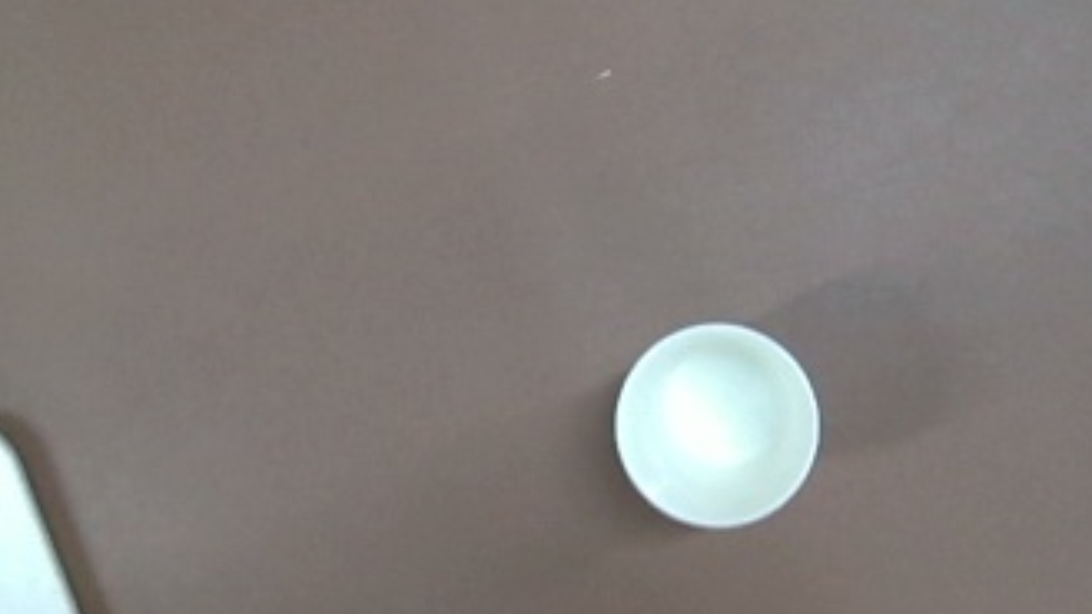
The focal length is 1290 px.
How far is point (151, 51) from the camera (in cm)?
58.8
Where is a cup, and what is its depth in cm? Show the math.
Pixel: (715, 426)
Opposite edges: (718, 323), (718, 529)
Size in pixels = 529 - 323 = 206 px
Real size ≈ 7.8 cm
Depth = focal length · real size / size in pixels = 1290 · 7.8 / 206 = 48.8 cm
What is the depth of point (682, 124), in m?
0.564
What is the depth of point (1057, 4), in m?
0.546
